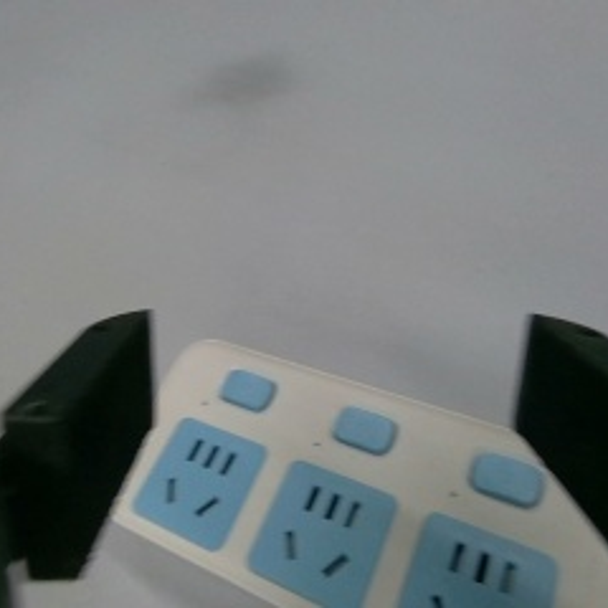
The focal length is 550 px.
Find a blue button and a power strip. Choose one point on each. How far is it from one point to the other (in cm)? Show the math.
Blue button: pixel (366, 429), depth ≈ 16.9 cm
Power strip: pixel (343, 495), depth ≈ 15.9 cm
Offset across the image ≈ 1.9 cm
Depth offset = 16.9 - 15.9 = 1.0 cm
Distance = √(offset across the image² + depth offset²) = √(1.9² + 1.0²) = 2.1 cm
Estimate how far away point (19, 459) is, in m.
0.066
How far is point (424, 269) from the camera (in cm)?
23.6
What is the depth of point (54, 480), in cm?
6.6
